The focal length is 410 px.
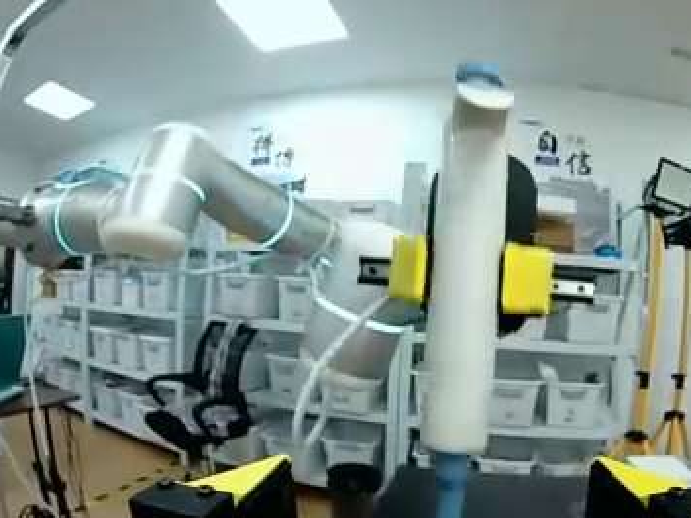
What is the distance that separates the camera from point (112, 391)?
2668mm

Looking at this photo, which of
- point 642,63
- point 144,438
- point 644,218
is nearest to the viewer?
point 644,218

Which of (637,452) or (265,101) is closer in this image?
(637,452)

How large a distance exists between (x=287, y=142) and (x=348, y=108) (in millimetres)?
494

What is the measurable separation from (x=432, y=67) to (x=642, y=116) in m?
1.445

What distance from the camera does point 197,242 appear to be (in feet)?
8.517

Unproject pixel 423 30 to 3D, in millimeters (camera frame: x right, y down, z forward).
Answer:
(366, -1338, 2119)

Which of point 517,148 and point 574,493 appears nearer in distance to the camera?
point 574,493

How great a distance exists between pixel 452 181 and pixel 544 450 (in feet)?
7.320

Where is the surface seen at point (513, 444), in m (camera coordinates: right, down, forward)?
(0.870, 0.989, 1.916)

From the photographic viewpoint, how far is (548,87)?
2.366 metres

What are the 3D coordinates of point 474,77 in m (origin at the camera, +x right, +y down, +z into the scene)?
(0.039, -0.062, 0.124)

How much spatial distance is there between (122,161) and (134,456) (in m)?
2.697

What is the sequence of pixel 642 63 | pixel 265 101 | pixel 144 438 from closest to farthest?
pixel 642 63
pixel 144 438
pixel 265 101

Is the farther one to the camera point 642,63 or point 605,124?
point 605,124

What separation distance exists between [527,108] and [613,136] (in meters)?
0.595

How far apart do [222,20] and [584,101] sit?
233.6 cm

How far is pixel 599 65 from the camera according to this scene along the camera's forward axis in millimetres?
1990

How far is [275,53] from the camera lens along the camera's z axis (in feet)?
8.302

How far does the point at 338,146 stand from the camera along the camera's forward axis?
2792 millimetres

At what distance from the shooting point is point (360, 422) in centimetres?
222.3

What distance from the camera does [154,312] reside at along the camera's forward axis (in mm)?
2524

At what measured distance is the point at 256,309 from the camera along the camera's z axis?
2.208 meters
